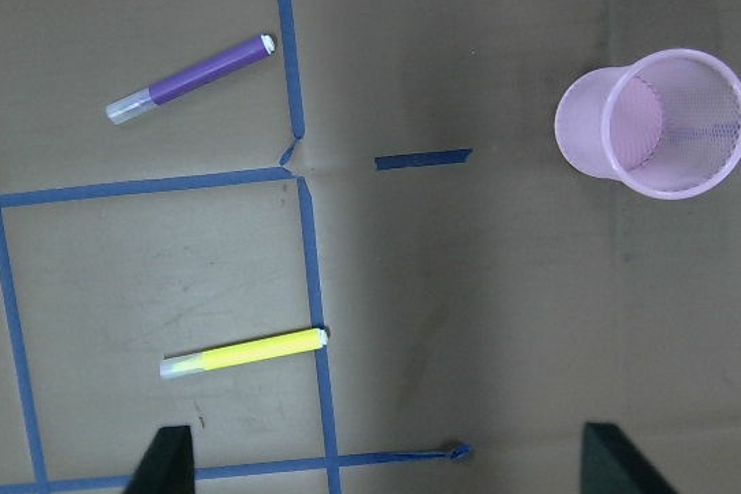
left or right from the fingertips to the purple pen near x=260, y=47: Left
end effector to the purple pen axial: 31.7 cm
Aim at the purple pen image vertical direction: Up
